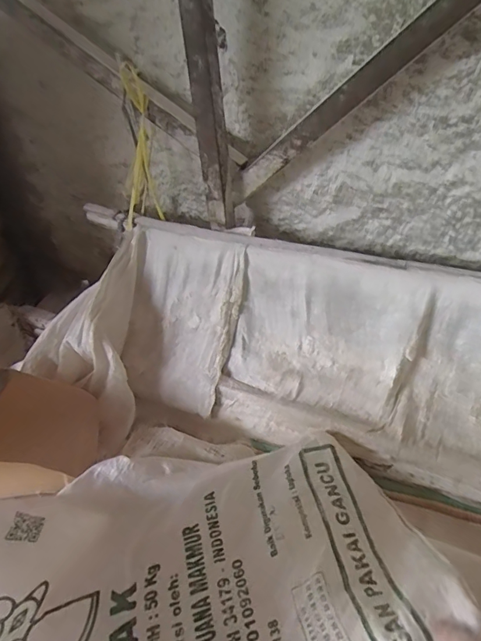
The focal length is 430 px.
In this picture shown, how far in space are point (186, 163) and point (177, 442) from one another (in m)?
0.680

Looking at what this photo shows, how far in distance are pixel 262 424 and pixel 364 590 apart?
0.394 m

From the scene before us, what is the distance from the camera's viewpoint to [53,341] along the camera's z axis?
3.557ft

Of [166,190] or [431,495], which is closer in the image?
[431,495]

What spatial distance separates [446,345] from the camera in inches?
32.36

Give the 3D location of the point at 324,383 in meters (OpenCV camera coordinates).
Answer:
(0.179, 0.134, 0.924)

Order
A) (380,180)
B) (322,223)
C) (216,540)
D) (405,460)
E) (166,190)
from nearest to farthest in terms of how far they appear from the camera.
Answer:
1. (216,540)
2. (405,460)
3. (380,180)
4. (322,223)
5. (166,190)

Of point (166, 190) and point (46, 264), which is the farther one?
point (46, 264)

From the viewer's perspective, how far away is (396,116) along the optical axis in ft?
2.736

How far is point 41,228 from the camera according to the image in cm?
144.3

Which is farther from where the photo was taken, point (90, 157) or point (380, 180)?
point (90, 157)

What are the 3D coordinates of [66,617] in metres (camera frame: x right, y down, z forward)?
(-0.257, 0.439, 0.642)

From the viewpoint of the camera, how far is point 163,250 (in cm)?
107.7

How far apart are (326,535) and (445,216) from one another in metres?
0.643

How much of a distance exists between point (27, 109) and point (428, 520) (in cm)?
147.1

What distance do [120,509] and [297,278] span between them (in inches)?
22.31

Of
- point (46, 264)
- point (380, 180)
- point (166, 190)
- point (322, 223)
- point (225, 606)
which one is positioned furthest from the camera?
point (46, 264)

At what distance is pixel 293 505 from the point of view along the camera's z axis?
728 millimetres

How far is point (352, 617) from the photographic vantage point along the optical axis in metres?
0.580

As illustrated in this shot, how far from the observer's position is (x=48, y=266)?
4.866ft

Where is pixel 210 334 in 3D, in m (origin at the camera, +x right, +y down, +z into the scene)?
(-0.071, 0.032, 1.024)

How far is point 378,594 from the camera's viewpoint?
0.608m

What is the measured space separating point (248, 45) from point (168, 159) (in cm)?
33.1
